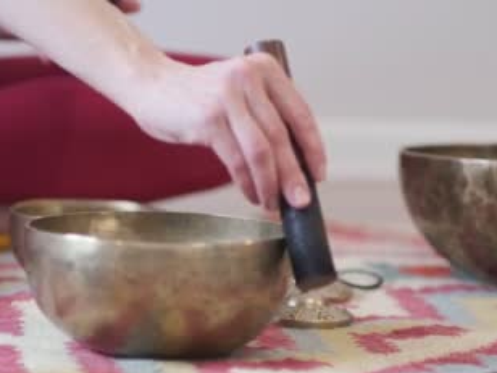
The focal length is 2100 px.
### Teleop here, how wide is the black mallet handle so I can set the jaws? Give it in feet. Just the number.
0.1

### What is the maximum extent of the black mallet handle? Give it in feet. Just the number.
0.6

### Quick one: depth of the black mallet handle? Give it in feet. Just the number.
4.6

